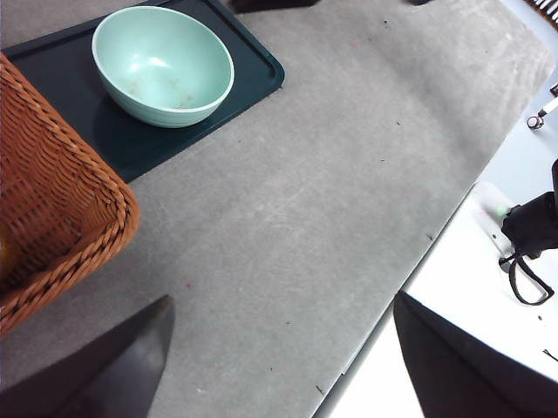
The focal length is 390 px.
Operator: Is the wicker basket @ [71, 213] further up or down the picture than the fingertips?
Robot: The wicker basket @ [71, 213] is further up in the picture.
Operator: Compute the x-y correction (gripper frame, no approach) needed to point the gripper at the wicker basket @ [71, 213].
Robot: Go 16.6 centimetres to the left and 3.9 centimetres down.
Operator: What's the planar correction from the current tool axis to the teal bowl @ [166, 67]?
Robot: The alignment correction needed for the teal bowl @ [166, 67] in the tool frame is 12.4 centimetres to the left and 6.5 centimetres up.
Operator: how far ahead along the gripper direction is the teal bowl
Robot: Something like 33.1 centimetres.
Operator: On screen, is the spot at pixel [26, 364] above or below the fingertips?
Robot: The spot at pixel [26, 364] appears below the fingertips in the picture.
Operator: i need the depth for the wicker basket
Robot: Approximately 30.6 centimetres.
